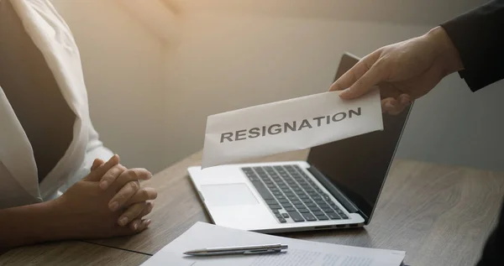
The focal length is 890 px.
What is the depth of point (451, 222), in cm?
125.0
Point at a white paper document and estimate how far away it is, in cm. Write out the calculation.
Location: (287, 126)
Endpoints: (205, 143), (380, 107)
Size in the image = √((380 − 205)² + (143 − 107)²) = 179 px
True size ≈ 22.0 cm
Depth = focal length × true size ÷ size in the image = 890 × 22.0 ÷ 179 = 109.4 cm
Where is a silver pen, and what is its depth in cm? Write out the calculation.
Location: (238, 250)
Endpoints: (184, 252), (287, 247)
Size in the image = √((287 − 184)² + (252 − 247)²) = 103 px
True size ≈ 12.6 cm
Depth = focal length × true size ÷ size in the image = 890 × 12.6 ÷ 103 = 108.9 cm
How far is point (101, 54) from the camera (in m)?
1.868
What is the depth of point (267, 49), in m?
1.874
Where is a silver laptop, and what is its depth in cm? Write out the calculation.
Location: (304, 182)
Endpoints: (208, 212), (393, 155)
Size in the image = √((393 − 208)² + (212 − 155)²) = 194 px
True size ≈ 27.9 cm
Depth = focal length × true size ÷ size in the image = 890 × 27.9 ÷ 194 = 128.0 cm
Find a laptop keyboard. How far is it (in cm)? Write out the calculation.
Location: (292, 194)
Endpoints: (242, 168), (347, 218)
Size in the image = √((347 − 242)² + (218 − 168)²) = 116 px
True size ≈ 17.0 cm
Depth = focal length × true size ÷ size in the image = 890 × 17.0 ÷ 116 = 130.4 cm
